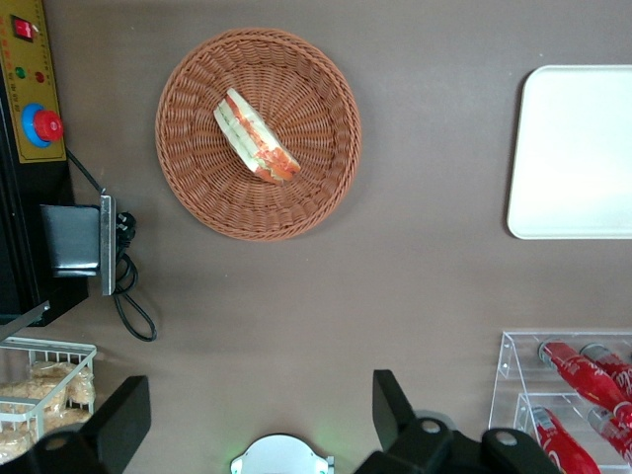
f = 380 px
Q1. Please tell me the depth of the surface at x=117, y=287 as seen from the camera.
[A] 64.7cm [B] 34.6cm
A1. [A]

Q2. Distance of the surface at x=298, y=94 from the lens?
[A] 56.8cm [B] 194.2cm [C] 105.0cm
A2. [A]

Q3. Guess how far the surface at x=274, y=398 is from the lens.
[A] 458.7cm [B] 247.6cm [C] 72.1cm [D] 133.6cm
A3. [C]

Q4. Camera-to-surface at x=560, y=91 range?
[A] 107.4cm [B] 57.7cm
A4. [B]

